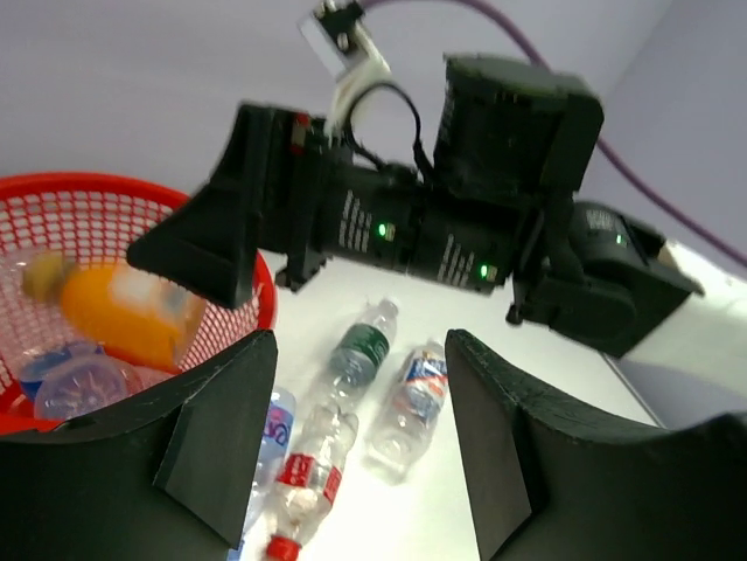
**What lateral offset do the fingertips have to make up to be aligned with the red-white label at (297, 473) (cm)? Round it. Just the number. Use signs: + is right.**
-7

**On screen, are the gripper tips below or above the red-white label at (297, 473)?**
above

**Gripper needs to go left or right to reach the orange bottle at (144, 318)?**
left

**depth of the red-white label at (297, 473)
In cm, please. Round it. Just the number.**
45

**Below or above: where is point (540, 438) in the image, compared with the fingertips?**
below

